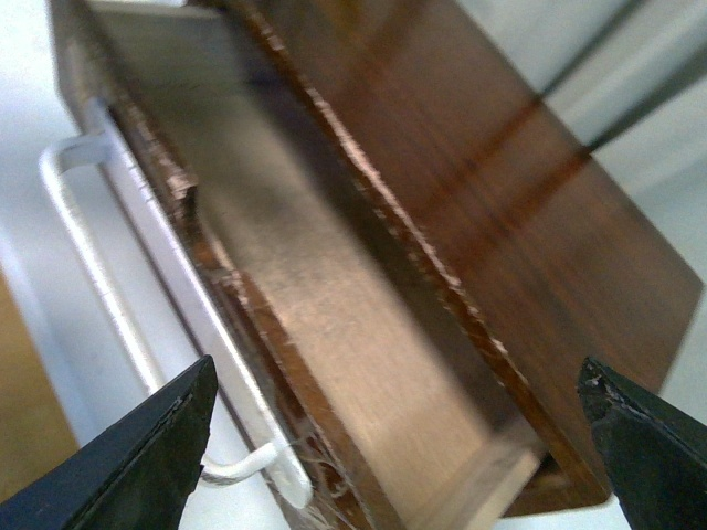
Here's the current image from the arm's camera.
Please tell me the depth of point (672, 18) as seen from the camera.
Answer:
13.9 inches
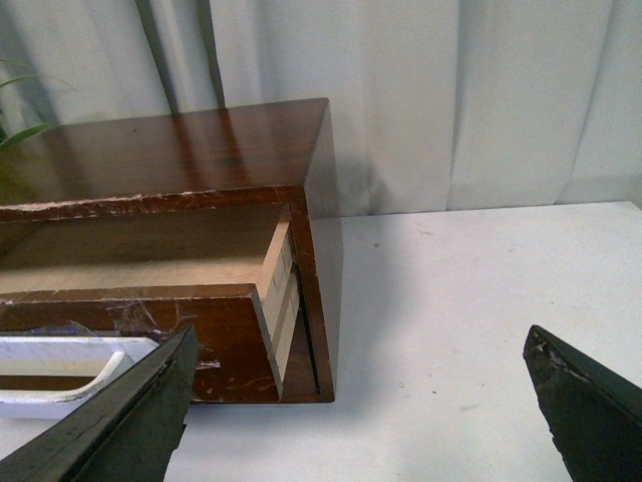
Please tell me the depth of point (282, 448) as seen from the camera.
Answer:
13.1 inches
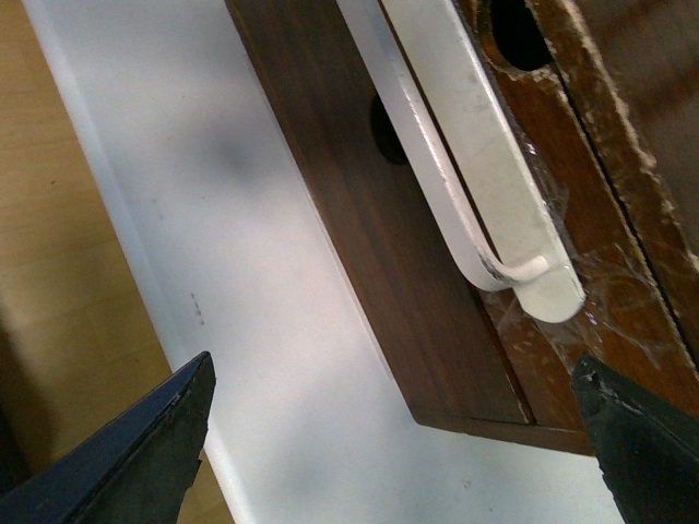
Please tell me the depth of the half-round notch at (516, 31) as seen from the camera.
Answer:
6.4 inches
